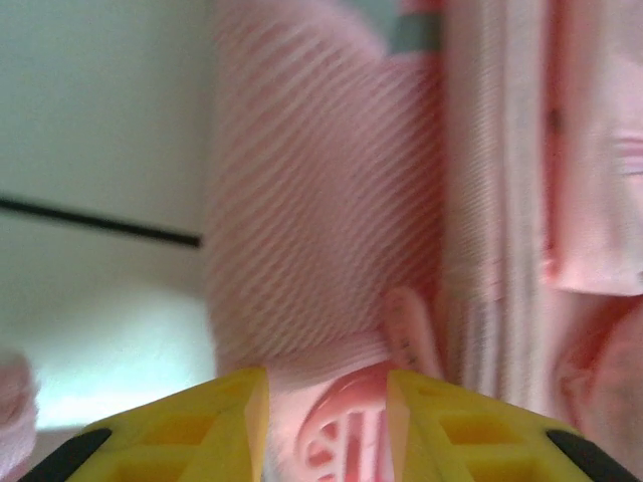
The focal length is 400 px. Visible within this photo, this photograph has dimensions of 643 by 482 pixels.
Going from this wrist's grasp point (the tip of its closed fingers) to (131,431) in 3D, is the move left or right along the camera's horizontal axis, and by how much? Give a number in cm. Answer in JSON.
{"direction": "left", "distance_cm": 3.2}

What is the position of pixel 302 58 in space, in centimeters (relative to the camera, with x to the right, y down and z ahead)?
(-0.3, -3.9, 8.3)

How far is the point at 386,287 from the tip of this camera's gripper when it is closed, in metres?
0.03

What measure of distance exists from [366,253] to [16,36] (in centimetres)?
9.0

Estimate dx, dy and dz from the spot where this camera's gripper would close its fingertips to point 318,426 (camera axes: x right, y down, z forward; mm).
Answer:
(-2, 12, 7)

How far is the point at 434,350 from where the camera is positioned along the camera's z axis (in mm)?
94

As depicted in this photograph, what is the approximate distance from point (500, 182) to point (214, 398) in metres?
0.07

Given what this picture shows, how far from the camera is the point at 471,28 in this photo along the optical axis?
0.08m

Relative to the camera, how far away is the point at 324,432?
10.3 cm

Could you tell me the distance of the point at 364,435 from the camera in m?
0.11

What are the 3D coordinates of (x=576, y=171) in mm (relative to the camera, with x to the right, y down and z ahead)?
(58, -16, 89)

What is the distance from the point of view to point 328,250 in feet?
0.30

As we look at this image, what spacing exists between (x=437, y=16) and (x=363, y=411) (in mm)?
98

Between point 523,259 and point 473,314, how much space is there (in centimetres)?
1.6

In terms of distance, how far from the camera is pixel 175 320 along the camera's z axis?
0.12 m

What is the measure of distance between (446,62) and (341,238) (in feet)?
0.15

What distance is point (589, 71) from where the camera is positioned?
0.09 m

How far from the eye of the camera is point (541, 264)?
8.9cm

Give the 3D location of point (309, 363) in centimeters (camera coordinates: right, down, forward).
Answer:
(-0.2, 2.8, 9.4)

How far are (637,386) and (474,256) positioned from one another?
5.7 centimetres

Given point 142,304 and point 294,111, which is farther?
point 142,304

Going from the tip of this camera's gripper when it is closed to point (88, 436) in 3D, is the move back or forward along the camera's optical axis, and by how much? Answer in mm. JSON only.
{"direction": "back", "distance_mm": 32}

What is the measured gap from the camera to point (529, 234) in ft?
0.28

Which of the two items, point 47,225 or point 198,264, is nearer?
point 47,225

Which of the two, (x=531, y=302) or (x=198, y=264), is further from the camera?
(x=198, y=264)
